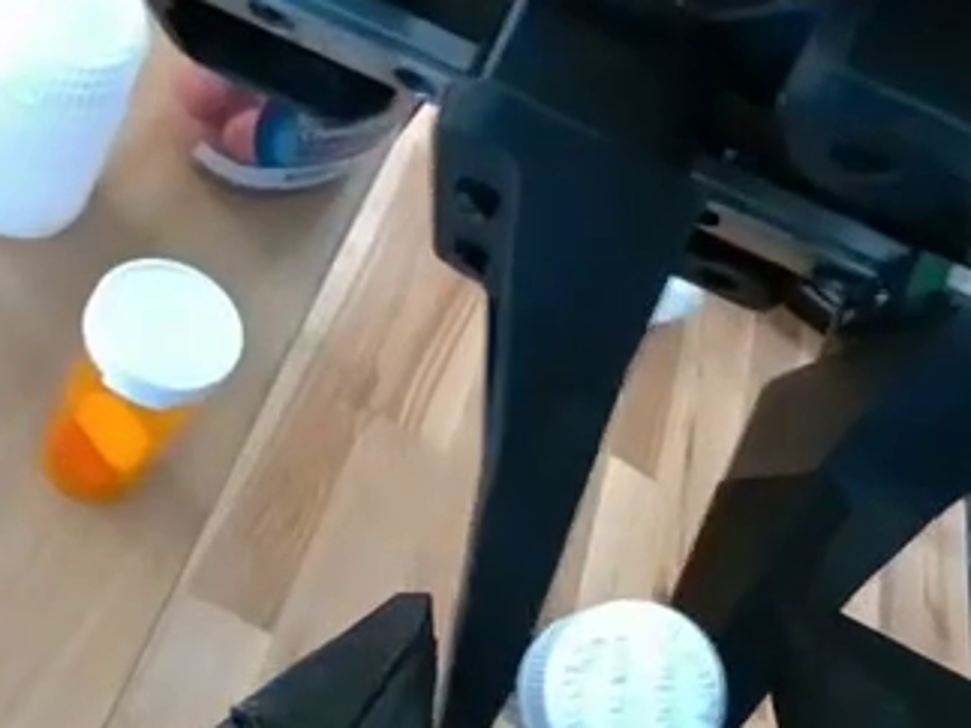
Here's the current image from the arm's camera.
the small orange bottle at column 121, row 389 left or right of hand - left
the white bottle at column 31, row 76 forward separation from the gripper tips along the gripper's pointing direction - 107 millimeters
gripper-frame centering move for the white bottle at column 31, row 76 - 108 millimeters to the left, 64 millimeters up
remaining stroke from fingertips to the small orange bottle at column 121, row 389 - 68 millimeters
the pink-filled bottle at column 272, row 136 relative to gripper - 77 millimeters to the left, 52 millimeters up, 165 millimeters forward
